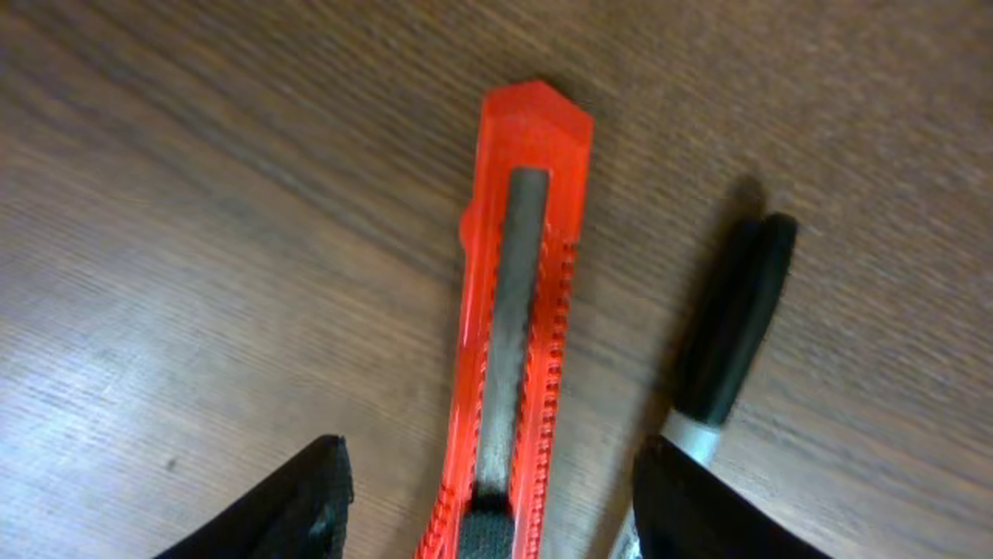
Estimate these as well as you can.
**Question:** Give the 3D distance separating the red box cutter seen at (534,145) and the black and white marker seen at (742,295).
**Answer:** It's about 5.8 cm.

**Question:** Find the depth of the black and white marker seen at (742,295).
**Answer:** It's about 11.5 cm away.

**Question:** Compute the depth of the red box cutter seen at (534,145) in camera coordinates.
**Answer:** Maybe 10.9 cm.

